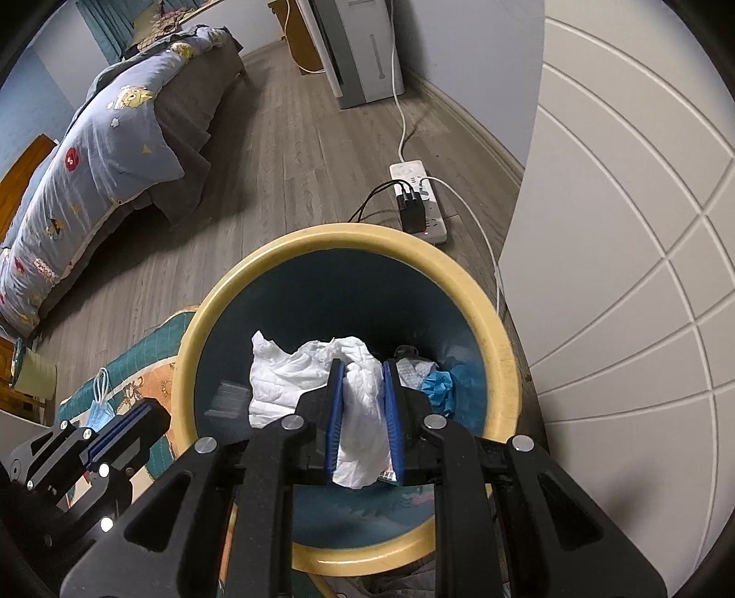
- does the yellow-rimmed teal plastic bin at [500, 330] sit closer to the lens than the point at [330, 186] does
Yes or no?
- Yes
